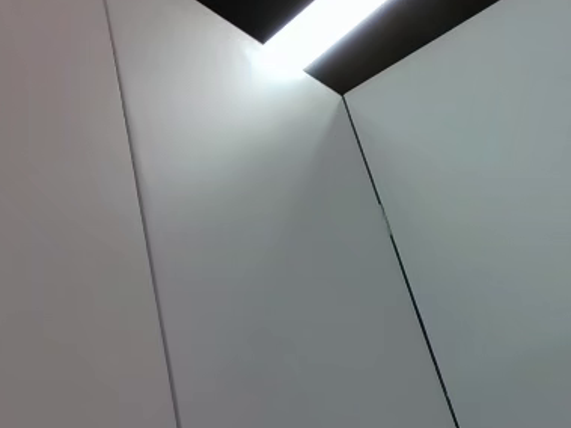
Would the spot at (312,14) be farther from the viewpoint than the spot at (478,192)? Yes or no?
yes
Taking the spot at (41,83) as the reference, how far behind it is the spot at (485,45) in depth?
roughly 40.4 centimetres
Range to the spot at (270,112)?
roughly 103.1 centimetres
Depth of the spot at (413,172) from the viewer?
roughly 112.1 centimetres
